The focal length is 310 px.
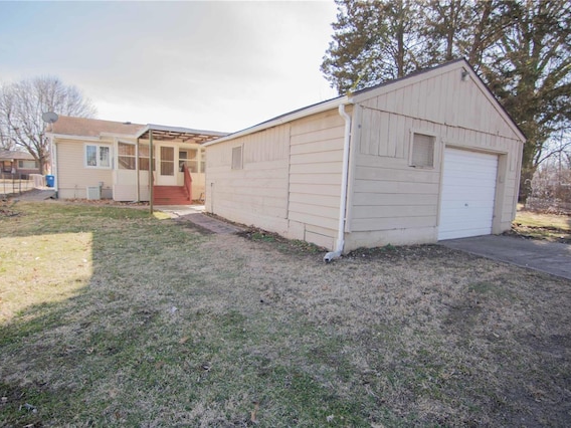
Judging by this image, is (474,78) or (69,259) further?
(474,78)

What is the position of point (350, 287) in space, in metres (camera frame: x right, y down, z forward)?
(0.86, 0.98, 4.19)

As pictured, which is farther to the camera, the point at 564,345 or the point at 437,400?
the point at 564,345

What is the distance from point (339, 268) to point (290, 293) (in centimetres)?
130

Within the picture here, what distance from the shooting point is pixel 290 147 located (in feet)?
23.3

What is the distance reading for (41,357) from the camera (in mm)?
2401

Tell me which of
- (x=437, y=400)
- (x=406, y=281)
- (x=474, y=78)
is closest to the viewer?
(x=437, y=400)

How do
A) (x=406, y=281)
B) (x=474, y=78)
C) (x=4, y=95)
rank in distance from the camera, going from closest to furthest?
(x=406, y=281), (x=474, y=78), (x=4, y=95)

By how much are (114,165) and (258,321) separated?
14391 millimetres

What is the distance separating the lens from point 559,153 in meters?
17.4

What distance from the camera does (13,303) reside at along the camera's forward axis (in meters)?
3.31

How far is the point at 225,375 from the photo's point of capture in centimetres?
231

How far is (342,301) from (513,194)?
7649 millimetres

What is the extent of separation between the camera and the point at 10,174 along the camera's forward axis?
4330 centimetres

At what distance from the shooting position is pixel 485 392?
229 centimetres

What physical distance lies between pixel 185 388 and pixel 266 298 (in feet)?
5.67

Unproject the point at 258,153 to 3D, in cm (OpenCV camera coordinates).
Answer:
(-73, -164, 846)

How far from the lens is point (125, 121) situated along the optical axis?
21118 mm

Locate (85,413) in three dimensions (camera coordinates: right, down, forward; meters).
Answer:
(-1.21, 1.21, 1.86)

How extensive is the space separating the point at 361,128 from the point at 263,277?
10.2 ft

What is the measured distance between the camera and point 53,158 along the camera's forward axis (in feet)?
52.4

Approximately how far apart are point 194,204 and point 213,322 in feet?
40.8

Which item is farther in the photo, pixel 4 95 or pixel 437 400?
pixel 4 95
